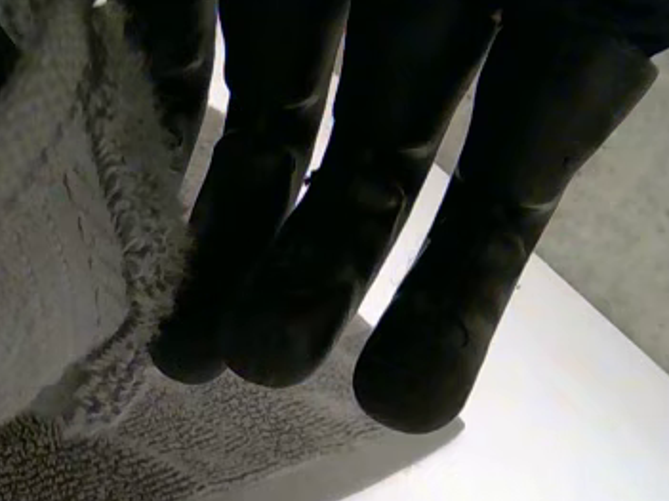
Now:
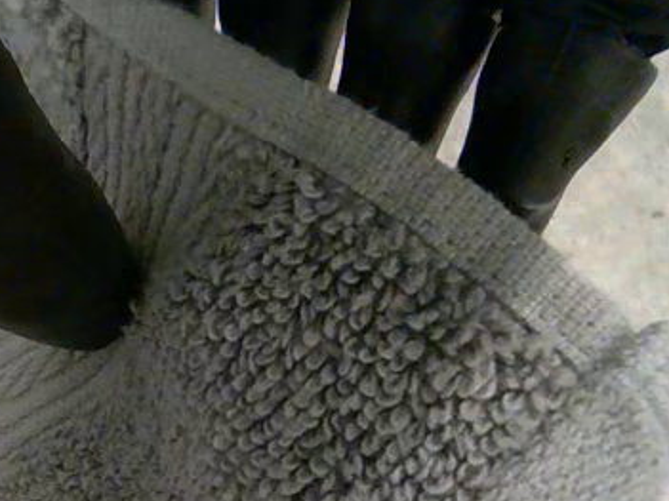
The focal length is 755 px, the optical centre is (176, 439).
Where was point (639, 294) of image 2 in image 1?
[665, 175]
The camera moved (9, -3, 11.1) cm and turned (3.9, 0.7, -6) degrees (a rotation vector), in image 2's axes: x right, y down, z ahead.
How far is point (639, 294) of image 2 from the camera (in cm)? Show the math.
Match in image 1: (665, 175)
Lens distortion: too large to triangulate
Depth ≈ 46.6 cm
